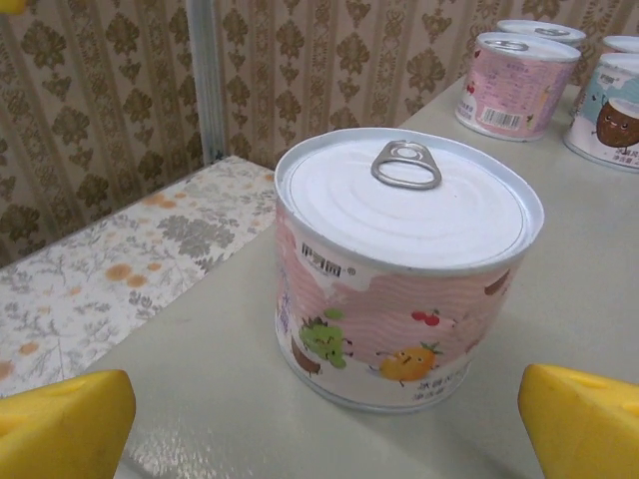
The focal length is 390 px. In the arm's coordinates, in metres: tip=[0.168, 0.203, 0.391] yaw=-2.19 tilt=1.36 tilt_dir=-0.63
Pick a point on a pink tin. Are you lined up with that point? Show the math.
Pink tin: pixel (404, 270)
Spot straight below the gripper: (320, 446)
Error right in the picture ~ 0.015 m
Error up in the picture ~ 0.010 m
Picture right, in the arm's axes = (cos(yaw), sin(yaw)) = (cos(-2.19), sin(-2.19)) = (-0.580, -0.814)
Picture up, in the arm's axes = (-sin(yaw), cos(yaw)) = (0.814, -0.580)
Move = error right * picture right + error up * picture up = 0.015 * (-0.580, -0.814) + 0.010 * (0.814, -0.580) = (-0.001, -0.018) m
Target = tip + move = (0.168, 0.203) + (-0.001, -0.018) = (0.167, 0.185) m
Distance to move = sqrt((-0.001)**2 + (-0.018)**2) = 0.018 m
Lined up (within 0.02 m)? 0.018 < 0.02, so yes
